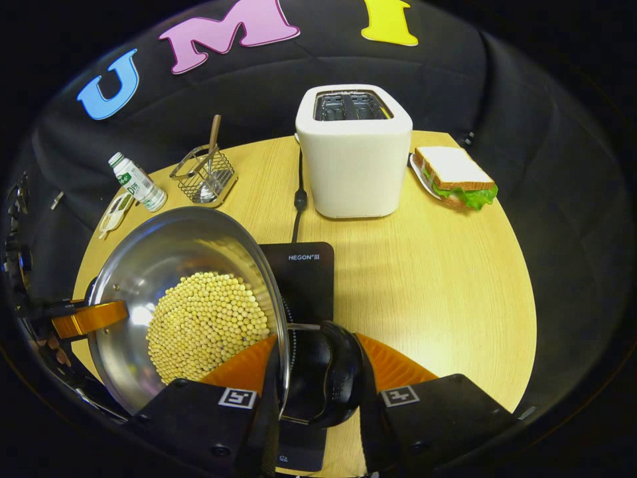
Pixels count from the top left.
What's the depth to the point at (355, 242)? 26.6 centimetres
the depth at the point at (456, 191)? 25.0 centimetres
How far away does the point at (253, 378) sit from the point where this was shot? 7.5 centimetres
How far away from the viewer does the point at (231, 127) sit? 51.3 centimetres
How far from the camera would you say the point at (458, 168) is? 25.5 centimetres
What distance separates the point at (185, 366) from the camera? 14.0 centimetres
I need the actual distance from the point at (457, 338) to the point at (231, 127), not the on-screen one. 73.1 centimetres
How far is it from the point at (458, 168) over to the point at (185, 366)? 44.5 centimetres
